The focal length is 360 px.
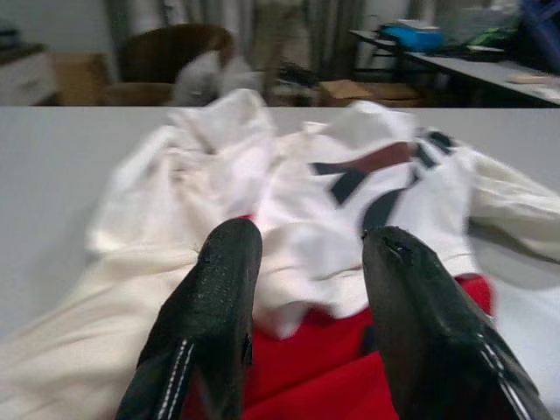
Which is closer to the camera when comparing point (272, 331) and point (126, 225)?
point (272, 331)

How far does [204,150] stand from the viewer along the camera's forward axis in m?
0.397

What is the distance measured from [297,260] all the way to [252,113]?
0.890ft

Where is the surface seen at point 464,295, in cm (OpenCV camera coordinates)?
(3.5, 1.7, 6.8)

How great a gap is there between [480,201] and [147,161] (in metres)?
0.342

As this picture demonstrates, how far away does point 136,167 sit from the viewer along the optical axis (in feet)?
1.094

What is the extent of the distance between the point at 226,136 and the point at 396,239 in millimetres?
348

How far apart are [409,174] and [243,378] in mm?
315

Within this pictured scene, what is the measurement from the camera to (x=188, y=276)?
7.0cm

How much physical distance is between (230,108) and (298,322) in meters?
0.300

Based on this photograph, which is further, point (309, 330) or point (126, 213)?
point (126, 213)

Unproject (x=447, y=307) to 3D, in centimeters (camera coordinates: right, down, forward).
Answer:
(2.9, 1.8, 6.4)

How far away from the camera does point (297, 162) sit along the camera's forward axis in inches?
14.29

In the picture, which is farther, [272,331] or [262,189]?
[262,189]

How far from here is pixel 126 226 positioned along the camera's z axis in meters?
0.314

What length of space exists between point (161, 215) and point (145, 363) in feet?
0.912

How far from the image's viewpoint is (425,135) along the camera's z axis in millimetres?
403

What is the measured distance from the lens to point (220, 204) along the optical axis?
334 mm

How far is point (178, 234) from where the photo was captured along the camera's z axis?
314 mm

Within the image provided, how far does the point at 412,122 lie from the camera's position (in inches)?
14.50

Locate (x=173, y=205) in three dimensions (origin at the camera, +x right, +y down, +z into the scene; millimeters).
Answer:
(-101, -3, 331)
